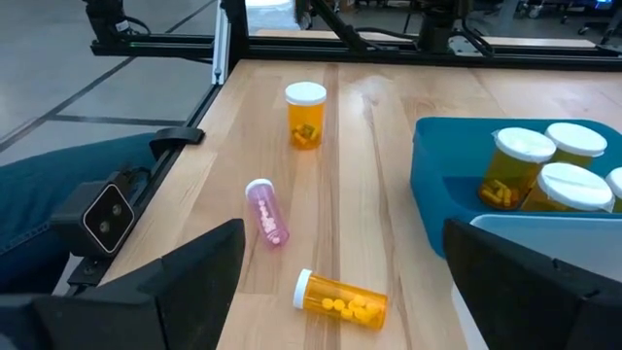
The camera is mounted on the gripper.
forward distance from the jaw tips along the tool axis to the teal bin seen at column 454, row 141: 20.9 cm.
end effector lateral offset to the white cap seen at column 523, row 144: Right 16.9 cm.
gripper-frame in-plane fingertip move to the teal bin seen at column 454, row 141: Right 13.0 cm / down 2.1 cm.
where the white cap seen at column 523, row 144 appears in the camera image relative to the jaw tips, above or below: Above.
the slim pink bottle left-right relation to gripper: Left.
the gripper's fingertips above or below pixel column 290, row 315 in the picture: Above.
